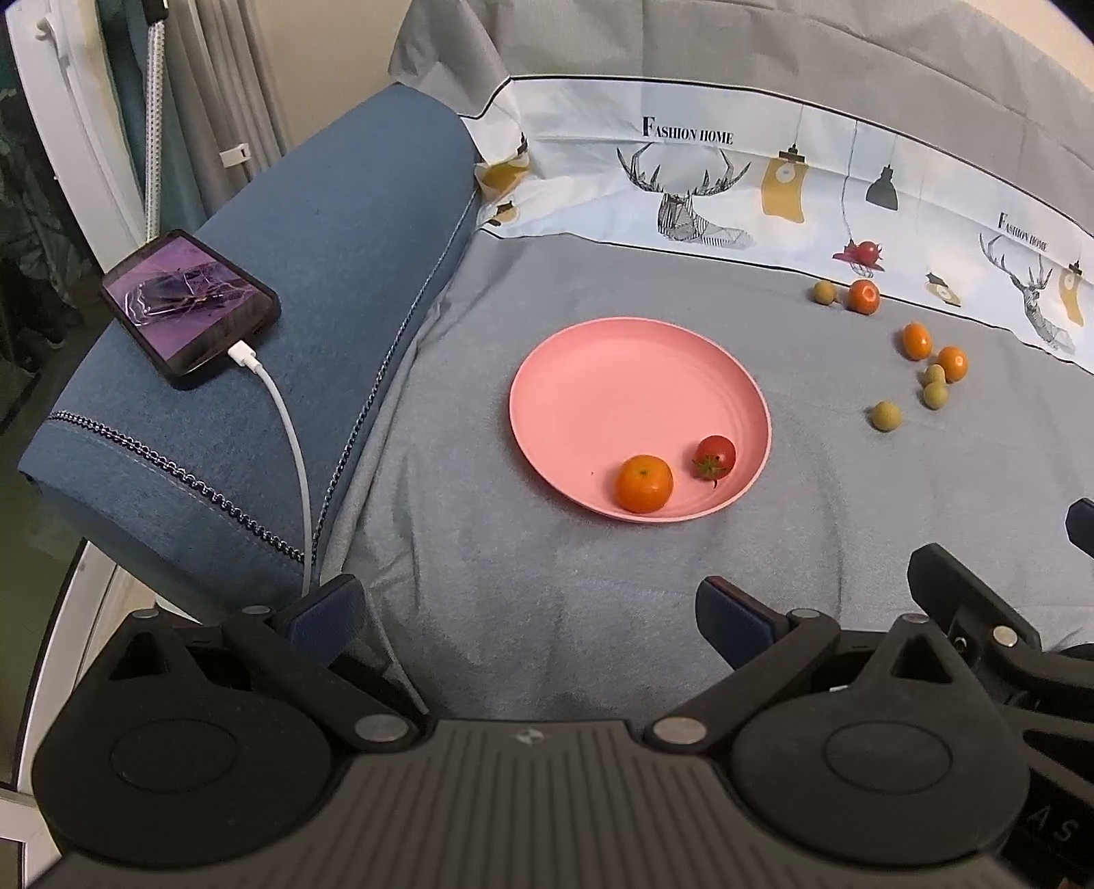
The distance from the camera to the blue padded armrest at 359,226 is 0.355 meters.
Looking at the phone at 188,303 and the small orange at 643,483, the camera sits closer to the phone.
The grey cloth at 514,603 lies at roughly 0.309 meters from the camera.
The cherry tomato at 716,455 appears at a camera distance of 0.346 meters.
